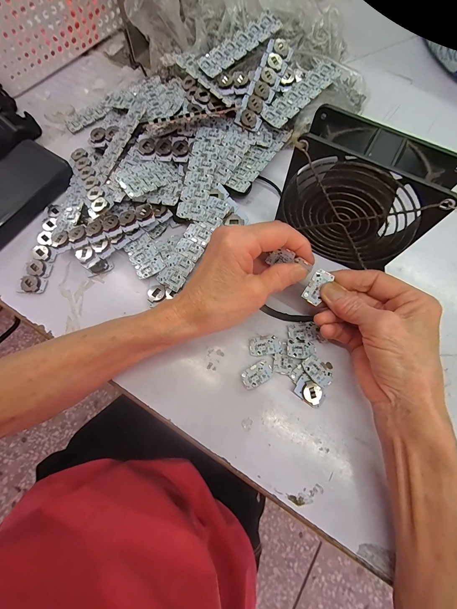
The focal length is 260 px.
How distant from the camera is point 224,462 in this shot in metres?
0.222

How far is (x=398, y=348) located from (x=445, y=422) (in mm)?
52

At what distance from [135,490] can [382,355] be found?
30.5cm

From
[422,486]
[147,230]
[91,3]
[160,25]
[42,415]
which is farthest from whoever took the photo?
[91,3]

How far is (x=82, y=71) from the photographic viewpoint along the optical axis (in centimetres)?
40.0

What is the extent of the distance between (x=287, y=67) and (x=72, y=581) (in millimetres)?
540

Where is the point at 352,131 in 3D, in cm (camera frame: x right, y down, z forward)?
(9.4, -13.1, 19.7)

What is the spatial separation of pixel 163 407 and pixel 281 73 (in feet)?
1.259

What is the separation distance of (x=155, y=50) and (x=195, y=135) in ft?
0.578

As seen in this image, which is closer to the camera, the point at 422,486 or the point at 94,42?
the point at 422,486

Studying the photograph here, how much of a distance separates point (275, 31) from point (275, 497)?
0.485m

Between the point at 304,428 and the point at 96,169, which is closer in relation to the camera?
the point at 304,428

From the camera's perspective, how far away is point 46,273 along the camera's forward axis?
0.275m

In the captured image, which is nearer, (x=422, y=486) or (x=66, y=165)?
(x=422, y=486)

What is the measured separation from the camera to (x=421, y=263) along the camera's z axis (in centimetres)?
28.6

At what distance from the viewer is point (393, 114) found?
1.180ft

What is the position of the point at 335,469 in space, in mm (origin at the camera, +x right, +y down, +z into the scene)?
(90, 140, 220)

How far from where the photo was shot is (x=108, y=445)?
1.275 feet

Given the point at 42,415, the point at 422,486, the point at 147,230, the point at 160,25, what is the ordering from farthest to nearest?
the point at 160,25 > the point at 147,230 > the point at 42,415 > the point at 422,486

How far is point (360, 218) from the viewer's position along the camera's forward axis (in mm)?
218

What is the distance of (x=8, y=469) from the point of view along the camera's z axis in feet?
3.042

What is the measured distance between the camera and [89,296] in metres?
0.271

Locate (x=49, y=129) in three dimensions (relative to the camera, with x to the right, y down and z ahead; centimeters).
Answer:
(-25.2, -24.5, 36.5)
